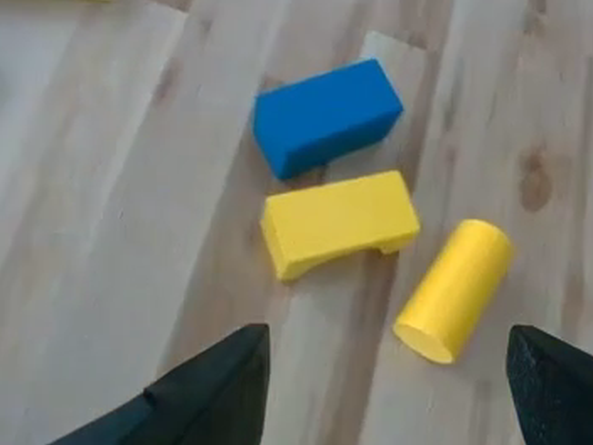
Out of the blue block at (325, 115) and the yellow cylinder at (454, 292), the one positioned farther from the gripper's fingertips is the blue block.
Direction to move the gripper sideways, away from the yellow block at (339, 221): right.
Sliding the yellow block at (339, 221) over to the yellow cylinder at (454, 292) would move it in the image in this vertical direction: down.
